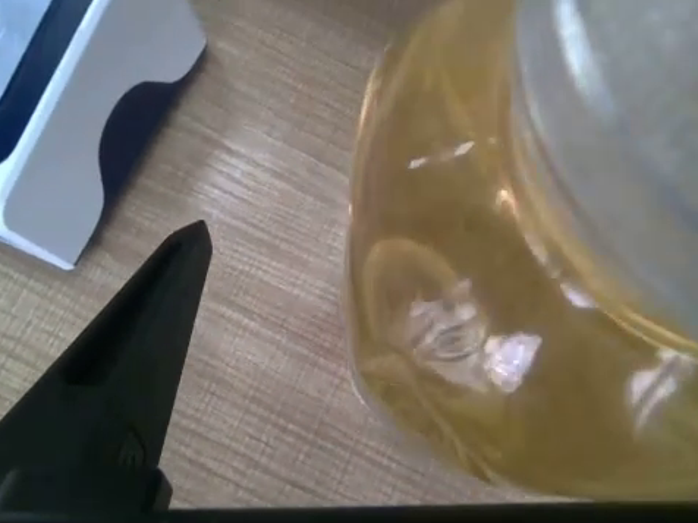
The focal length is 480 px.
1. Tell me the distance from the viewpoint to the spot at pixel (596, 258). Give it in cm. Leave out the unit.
19.6
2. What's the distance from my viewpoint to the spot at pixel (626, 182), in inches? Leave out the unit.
8.0
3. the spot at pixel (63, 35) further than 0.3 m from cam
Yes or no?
no
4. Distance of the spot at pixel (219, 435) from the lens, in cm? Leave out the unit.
17.7
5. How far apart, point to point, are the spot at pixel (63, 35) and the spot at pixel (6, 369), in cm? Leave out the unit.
12.0
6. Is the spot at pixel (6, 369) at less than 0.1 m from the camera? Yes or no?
no
